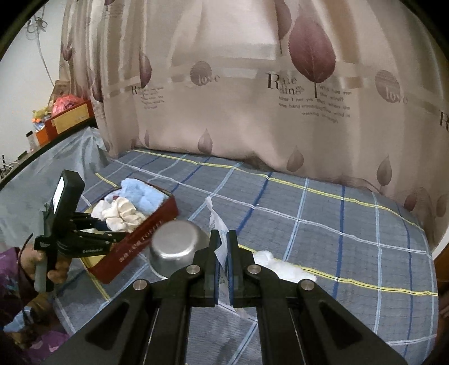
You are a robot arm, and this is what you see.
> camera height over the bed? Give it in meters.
0.260 meters
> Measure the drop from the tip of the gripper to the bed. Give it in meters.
0.152 meters
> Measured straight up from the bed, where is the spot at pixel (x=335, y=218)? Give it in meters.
0.000 meters
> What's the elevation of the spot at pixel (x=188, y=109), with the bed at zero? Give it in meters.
0.166 meters
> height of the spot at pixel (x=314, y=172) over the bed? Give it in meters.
0.029 meters
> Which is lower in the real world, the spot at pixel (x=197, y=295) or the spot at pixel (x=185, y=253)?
the spot at pixel (x=185, y=253)
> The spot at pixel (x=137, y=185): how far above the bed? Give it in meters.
0.074 meters
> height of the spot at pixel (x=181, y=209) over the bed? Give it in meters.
0.000 meters
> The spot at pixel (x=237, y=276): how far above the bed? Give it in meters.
0.183 meters
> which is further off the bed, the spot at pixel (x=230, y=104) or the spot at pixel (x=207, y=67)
the spot at pixel (x=207, y=67)
